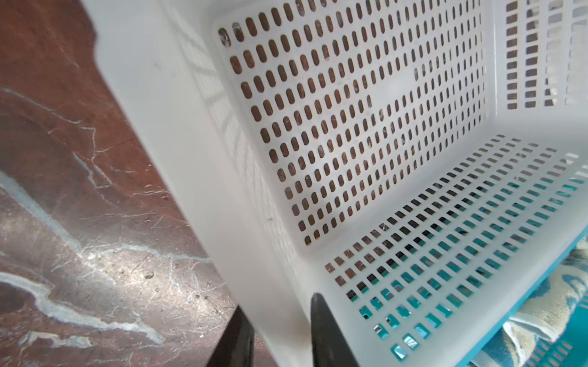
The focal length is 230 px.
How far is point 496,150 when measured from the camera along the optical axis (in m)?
0.246

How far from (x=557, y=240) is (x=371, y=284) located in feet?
0.421

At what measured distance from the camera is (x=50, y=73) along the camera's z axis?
0.115 m

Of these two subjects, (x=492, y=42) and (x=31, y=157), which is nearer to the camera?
(x=31, y=157)

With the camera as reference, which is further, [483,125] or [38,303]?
[483,125]

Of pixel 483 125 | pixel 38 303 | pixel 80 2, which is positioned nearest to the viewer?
pixel 80 2

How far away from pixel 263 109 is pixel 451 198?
183 mm

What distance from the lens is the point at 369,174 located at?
21.4cm

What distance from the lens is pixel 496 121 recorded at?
268 mm

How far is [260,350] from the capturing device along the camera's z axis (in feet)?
0.732

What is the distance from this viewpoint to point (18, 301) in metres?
0.133

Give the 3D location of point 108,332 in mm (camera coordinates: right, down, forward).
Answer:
(-129, 97, 160)

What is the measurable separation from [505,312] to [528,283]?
25mm

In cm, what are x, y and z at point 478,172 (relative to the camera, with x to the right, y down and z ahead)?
(17.5, -1.0, 23.2)

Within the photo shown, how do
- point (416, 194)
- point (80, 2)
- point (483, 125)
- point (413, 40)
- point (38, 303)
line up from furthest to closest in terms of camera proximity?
point (483, 125) > point (416, 194) > point (413, 40) > point (38, 303) > point (80, 2)

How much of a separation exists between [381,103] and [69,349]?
0.284 meters

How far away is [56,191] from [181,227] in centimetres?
7.2

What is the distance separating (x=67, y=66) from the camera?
0.385ft

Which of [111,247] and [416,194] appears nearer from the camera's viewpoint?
[111,247]

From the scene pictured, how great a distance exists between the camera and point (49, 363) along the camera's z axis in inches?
5.83

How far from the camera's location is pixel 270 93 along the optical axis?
16.0 cm

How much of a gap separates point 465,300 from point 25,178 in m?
0.266

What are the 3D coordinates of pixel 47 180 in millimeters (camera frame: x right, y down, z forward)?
(-140, -1, 125)
